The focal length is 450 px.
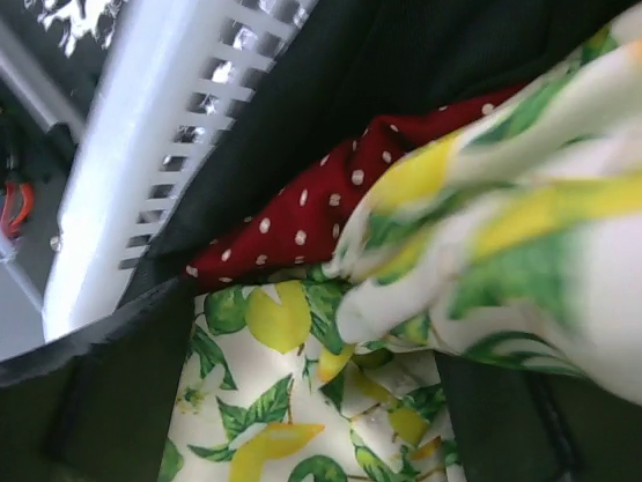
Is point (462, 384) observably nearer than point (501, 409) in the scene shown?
No

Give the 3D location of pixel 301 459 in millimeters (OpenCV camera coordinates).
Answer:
(-5, 59, 123)

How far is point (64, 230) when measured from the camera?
0.137 m

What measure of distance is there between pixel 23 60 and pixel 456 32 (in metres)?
0.286

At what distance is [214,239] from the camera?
139 mm

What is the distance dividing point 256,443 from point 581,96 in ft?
0.360

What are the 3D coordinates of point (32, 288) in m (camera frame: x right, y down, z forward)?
(-0.214, 0.035, 0.330)

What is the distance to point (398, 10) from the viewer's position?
0.113 m

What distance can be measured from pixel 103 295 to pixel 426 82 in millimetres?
119

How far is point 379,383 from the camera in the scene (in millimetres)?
131

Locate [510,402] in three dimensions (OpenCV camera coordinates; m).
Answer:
(0.037, 0.031, 0.088)

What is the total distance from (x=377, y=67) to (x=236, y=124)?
0.137 ft

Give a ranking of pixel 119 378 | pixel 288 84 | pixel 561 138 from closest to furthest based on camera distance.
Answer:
pixel 561 138
pixel 119 378
pixel 288 84

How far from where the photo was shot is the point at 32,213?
0.997 ft

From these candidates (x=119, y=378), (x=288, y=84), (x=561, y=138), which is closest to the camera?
(x=561, y=138)

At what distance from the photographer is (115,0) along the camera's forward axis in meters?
0.235

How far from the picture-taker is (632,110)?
0.228 ft

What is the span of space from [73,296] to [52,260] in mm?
198

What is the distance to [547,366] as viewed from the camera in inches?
2.86

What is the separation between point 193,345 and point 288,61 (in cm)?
8.2

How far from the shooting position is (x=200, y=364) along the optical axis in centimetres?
12.6

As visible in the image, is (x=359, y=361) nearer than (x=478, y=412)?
No

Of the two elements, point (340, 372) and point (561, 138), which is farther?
point (340, 372)
